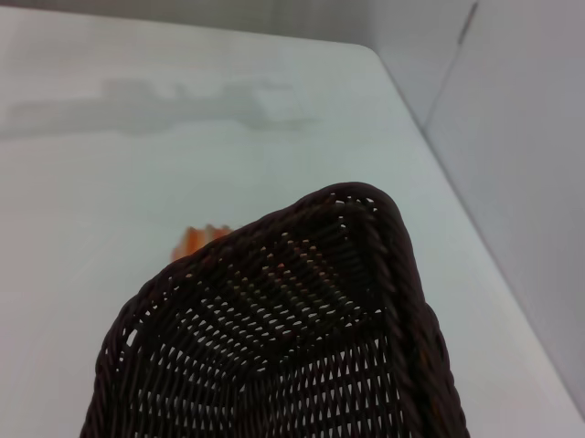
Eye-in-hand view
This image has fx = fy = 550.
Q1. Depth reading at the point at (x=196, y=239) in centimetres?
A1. 48.0 centimeters.

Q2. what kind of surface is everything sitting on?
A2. it's a plain, smooth white surface.

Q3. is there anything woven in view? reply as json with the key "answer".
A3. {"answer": "yes"}

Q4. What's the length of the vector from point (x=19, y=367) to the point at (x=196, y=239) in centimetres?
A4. 16.7 centimeters.

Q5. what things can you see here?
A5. a dark woven basket and a blurry orange thing partly hidden behind it.

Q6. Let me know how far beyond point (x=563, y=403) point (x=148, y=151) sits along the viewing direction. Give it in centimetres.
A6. 11.1 centimeters.

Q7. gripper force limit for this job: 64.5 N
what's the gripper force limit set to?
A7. 64.5 N

